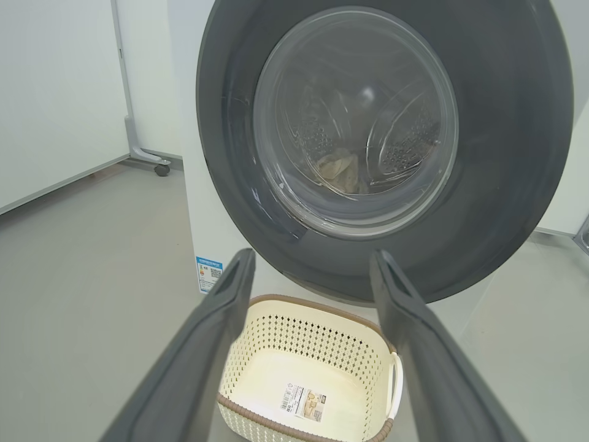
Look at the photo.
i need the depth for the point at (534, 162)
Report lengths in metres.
That's 0.262 m.
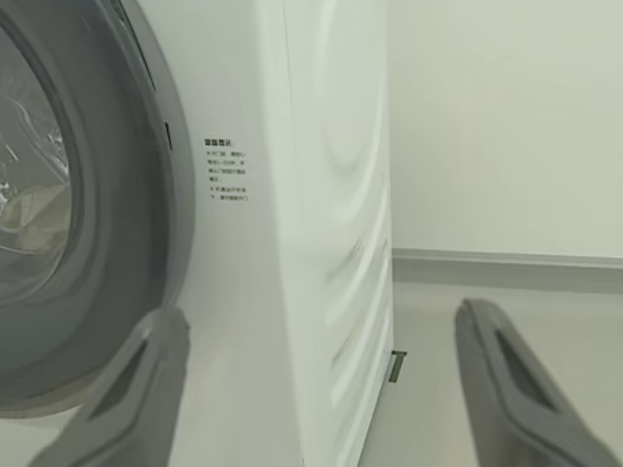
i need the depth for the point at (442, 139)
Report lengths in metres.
That's 1.109 m.
